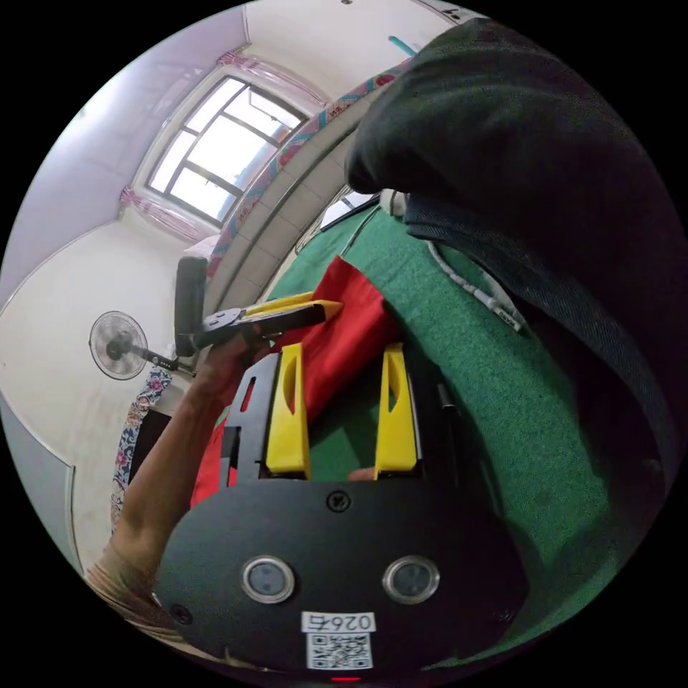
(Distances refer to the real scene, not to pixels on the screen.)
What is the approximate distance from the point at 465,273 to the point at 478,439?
128 millimetres

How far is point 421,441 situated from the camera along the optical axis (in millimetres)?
66

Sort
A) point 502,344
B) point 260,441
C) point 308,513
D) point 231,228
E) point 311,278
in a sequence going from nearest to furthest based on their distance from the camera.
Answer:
1. point 308,513
2. point 260,441
3. point 502,344
4. point 311,278
5. point 231,228

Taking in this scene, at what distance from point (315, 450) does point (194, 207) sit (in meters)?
3.686

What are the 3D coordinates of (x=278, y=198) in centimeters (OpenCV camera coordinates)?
(-40.8, -88.5, 97.7)

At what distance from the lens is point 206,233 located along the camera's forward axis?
226.8 cm

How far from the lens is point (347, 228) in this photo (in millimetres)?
364

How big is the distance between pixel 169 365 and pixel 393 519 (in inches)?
69.90

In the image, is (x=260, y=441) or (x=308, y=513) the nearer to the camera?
(x=308, y=513)

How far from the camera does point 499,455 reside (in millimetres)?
85

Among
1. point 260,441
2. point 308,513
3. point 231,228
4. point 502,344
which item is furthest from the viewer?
point 231,228

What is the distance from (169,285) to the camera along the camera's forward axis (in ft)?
6.600

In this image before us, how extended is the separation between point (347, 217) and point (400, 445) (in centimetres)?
44.8

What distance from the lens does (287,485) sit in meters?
0.047

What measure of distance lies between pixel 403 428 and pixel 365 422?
0.096 m

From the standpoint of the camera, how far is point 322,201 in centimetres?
105.8

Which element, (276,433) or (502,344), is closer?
(276,433)

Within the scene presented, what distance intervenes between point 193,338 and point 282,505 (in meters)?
0.225

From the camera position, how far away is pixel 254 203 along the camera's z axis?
95.3 cm

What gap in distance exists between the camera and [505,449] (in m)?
0.084

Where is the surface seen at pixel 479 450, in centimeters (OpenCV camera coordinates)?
(7.9, 6.2, 9.5)

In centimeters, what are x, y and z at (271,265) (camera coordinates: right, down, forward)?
(-50.9, -55.3, 125.6)

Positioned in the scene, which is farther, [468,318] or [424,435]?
[468,318]
